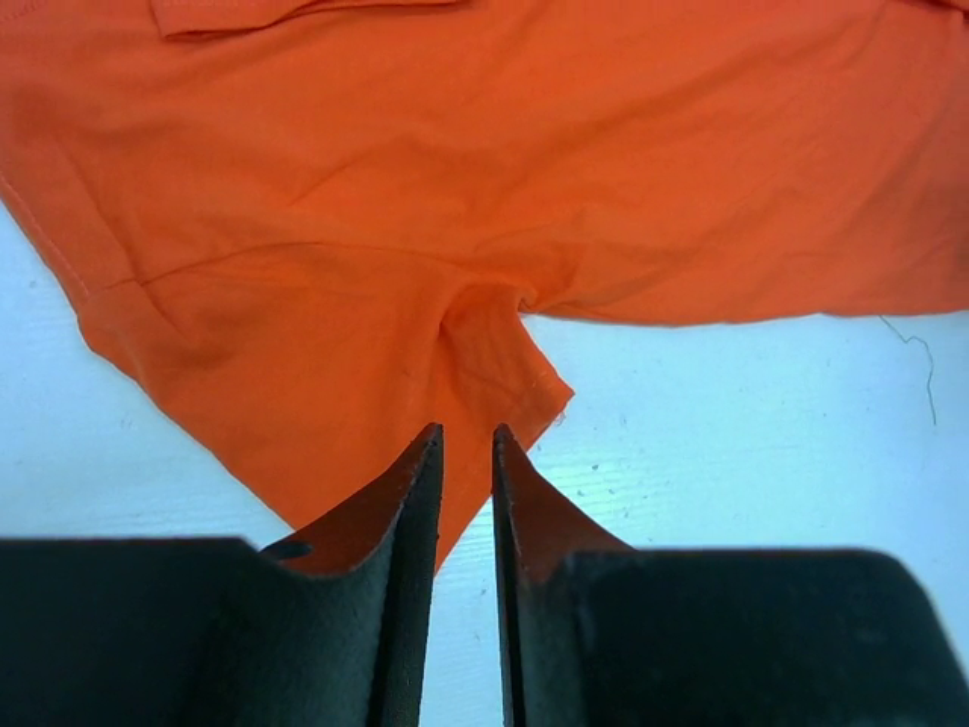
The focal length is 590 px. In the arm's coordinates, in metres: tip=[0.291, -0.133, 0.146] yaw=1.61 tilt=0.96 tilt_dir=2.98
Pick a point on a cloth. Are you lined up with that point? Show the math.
Cloth: at (297, 208)
Going straight down, the gripper lands at: (393, 444)
Error right in the image ~ -0.045 m
Error up in the image ~ 0.106 m
Image right, in the arm's axes = (cos(yaw), sin(yaw)) = (cos(1.61), sin(1.61)) = (-0.039, 0.999)
Image up, in the arm's axes = (-sin(yaw), cos(yaw)) = (-0.999, -0.039)
Move = error right * image right + error up * image up = -0.045 * (-0.039, 0.999) + 0.106 * (-0.999, -0.039) = (-0.104, -0.049) m
Target = tip + move = (0.291, -0.133) + (-0.104, -0.049) = (0.187, -0.182) m
Length of the move = sqrt((-0.104)**2 + (-0.049)**2) = 0.115 m
Lined up (within 0.02 m)? 0.115 >= 0.02, so no
